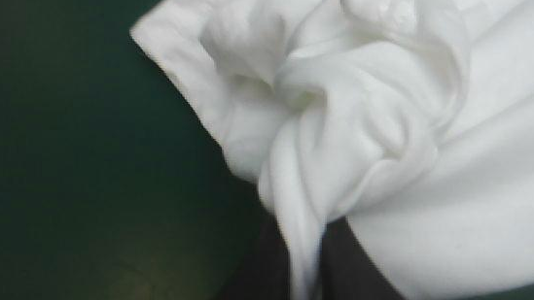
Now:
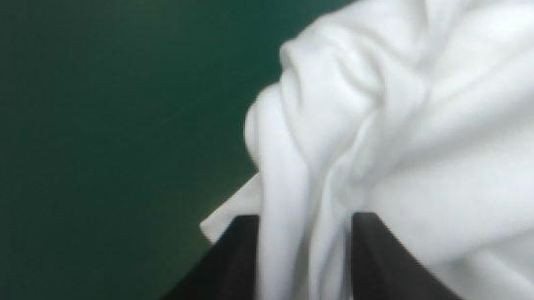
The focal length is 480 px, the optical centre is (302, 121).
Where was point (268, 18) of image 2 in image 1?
out of view
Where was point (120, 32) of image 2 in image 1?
out of view
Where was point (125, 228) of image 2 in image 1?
[72, 41]
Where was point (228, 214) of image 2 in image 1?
[150, 20]
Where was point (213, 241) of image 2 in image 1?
[139, 40]
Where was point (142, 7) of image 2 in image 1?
out of view
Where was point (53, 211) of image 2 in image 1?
[14, 33]
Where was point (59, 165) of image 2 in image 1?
[21, 0]
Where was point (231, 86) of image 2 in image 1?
out of view
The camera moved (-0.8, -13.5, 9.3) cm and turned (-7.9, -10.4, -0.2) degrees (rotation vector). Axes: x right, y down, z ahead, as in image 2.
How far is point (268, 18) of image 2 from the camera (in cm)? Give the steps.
Same point in image 1: out of view, so can't triangulate
Estimated depth ≈ 18.5 cm
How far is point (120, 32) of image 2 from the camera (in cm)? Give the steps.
Same point in image 1: out of view, so can't triangulate
Estimated depth ≈ 20.1 cm
